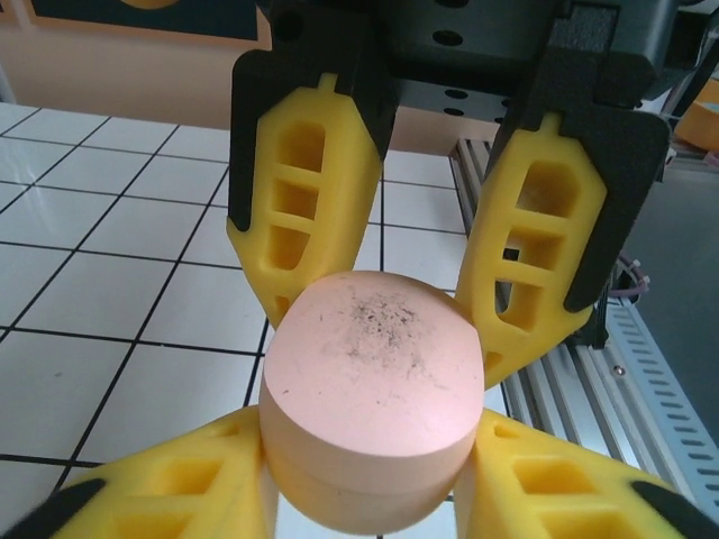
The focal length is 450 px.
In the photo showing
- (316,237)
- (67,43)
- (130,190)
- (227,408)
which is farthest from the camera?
(67,43)

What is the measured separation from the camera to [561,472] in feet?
0.223

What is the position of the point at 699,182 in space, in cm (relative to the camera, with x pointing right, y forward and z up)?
(53.5, 68.8, 14.0)

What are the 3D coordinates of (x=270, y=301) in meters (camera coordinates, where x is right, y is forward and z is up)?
(-0.021, 0.107, -0.007)

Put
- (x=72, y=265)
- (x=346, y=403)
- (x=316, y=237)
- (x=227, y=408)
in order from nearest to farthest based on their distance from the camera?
(x=346, y=403) → (x=316, y=237) → (x=227, y=408) → (x=72, y=265)

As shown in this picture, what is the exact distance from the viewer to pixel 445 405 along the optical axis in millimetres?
72

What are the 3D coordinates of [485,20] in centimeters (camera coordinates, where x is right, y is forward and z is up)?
(2.5, 8.6, 4.9)

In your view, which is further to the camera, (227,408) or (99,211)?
(99,211)

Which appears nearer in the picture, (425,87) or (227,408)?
(425,87)

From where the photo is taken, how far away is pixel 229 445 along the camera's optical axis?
0.073m

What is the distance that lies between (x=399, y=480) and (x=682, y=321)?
495 mm

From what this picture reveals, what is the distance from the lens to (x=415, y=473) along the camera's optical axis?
0.217 feet

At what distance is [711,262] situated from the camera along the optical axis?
20.77 inches

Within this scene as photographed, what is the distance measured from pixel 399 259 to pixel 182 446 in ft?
1.327

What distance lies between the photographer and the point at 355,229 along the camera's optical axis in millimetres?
114

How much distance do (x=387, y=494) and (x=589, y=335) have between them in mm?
388

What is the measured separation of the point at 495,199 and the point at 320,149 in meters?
0.039

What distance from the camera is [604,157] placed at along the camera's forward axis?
8.0cm

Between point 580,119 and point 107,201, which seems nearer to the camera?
point 580,119

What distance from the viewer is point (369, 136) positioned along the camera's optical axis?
10.4 centimetres

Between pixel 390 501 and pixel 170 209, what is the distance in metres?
0.486

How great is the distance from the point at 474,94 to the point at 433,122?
621 millimetres

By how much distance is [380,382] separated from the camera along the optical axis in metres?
0.074
